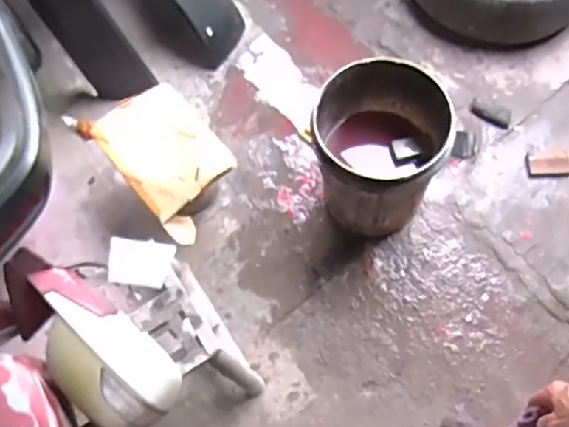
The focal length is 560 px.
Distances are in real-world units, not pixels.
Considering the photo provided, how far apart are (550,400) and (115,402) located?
673 mm

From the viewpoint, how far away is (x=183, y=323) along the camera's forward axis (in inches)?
41.42

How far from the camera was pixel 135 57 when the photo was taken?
5.269 feet

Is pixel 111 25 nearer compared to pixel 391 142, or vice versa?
pixel 391 142

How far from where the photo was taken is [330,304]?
139.2 centimetres

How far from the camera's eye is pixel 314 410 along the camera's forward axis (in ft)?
4.301

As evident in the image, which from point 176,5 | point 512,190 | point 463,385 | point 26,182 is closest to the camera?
point 26,182

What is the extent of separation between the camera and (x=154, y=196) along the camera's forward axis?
1324 mm

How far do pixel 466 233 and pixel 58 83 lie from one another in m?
1.231

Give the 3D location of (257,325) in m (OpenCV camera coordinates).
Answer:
(-0.064, 0.279, 1.385)

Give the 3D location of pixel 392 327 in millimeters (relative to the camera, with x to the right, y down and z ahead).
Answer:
(269, 285, 1363)

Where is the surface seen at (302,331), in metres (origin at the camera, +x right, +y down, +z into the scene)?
(0.048, 0.295, 1.379)

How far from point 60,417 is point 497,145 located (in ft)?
4.032

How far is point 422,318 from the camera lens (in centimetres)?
137.5

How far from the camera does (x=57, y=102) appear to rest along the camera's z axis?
172.5 cm

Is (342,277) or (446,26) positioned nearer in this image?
(342,277)

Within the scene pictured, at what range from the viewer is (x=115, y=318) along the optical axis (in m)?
0.992

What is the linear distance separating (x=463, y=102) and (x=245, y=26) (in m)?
0.689

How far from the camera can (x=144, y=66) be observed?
65.49 inches

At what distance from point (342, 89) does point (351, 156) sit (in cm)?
15.6

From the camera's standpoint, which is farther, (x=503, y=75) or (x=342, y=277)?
(x=503, y=75)

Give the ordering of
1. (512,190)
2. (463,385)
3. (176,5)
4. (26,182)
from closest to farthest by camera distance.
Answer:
(26,182) < (463,385) < (512,190) < (176,5)

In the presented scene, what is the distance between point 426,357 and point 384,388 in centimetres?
13.0
